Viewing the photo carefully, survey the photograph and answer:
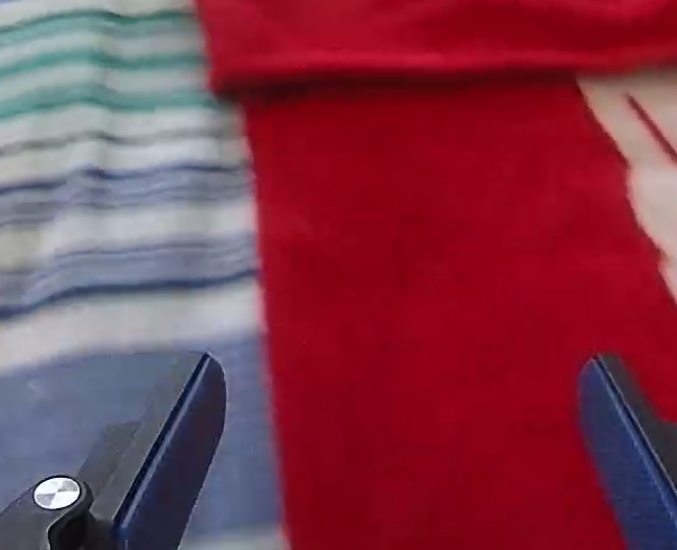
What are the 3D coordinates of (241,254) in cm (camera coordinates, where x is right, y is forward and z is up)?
(-2.7, 17.7, 0.5)

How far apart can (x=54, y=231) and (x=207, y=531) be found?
9.4 centimetres

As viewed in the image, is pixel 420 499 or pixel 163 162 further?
pixel 163 162

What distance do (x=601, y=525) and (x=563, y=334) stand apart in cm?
5.3

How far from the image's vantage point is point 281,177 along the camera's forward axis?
0.185 m

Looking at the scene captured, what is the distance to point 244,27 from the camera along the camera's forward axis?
19.8cm

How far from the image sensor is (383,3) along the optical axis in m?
0.218

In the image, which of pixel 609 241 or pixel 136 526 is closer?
pixel 136 526

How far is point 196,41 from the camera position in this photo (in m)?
0.211

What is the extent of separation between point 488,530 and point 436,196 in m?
0.094

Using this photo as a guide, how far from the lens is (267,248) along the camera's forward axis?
0.176 meters

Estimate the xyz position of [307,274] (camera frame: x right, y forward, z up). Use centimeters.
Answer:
(-0.8, 17.2, 0.0)

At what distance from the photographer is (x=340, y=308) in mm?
168

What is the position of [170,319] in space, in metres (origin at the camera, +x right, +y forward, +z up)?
(-0.045, 0.168, -0.012)

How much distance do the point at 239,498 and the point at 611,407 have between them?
90 mm

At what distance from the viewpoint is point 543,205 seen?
0.183 m

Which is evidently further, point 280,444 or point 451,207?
point 451,207

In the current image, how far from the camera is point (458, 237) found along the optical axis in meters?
0.178

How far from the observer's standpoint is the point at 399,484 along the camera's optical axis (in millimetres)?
149

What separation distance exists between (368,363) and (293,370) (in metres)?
0.019

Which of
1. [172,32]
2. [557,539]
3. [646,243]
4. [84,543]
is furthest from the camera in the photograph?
[172,32]

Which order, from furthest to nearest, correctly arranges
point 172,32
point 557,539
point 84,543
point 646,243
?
point 172,32
point 646,243
point 557,539
point 84,543

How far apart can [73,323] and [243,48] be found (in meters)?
0.100
